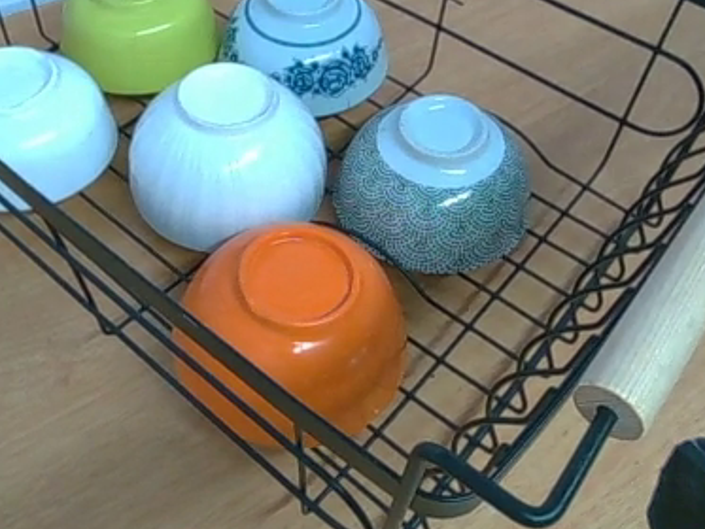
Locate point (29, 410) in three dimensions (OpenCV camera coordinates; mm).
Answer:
(-165, 75, 370)

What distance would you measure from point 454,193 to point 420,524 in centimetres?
16.4

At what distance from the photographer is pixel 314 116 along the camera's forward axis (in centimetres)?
47.4

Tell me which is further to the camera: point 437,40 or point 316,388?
point 437,40

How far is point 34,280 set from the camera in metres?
0.416

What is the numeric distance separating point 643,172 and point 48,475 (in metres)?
0.403

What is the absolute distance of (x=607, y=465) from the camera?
0.379 metres

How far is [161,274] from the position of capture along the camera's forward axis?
421 mm

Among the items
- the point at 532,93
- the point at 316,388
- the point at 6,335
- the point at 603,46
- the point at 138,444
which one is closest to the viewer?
the point at 316,388

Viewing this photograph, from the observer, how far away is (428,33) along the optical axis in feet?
1.880

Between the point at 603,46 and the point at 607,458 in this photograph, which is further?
the point at 603,46

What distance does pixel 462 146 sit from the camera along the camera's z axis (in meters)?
0.398

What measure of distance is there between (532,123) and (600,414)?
1.202ft

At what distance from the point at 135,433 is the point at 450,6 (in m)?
0.420

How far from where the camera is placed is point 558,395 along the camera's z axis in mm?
236

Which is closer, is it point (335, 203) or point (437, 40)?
point (335, 203)

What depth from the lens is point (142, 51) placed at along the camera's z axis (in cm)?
45.6

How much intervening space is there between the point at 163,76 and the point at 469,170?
21.3 cm

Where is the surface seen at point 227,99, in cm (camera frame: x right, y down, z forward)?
(-6.9, -9.1, 39.8)

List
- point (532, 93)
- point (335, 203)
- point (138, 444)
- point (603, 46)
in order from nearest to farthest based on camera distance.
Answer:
1. point (138, 444)
2. point (335, 203)
3. point (532, 93)
4. point (603, 46)

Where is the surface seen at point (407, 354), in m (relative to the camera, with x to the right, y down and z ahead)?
(0.029, 0.047, 0.401)

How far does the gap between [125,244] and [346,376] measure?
6.86 inches

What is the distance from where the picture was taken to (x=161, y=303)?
25.8 centimetres
